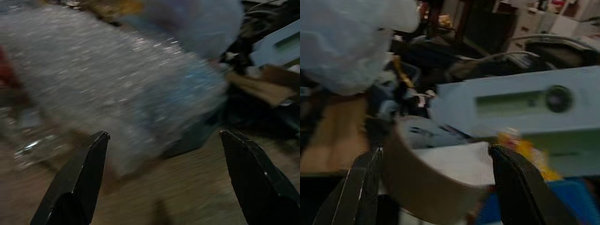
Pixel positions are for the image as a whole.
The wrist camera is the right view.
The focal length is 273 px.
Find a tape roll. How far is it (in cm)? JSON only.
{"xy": [429, 179], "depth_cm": 16.8}
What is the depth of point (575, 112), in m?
0.244
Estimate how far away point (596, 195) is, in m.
0.259
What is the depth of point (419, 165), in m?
0.170
